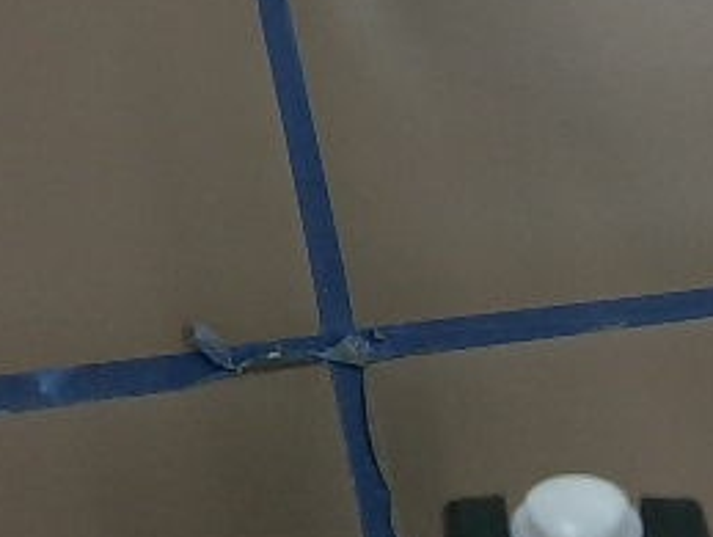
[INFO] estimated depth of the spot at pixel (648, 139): 432 mm.
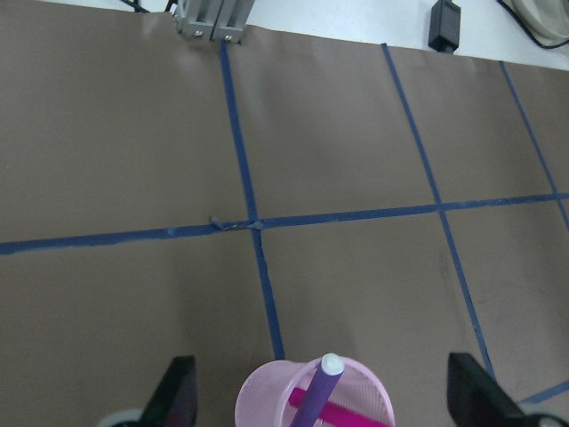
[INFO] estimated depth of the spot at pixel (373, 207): 461 mm.
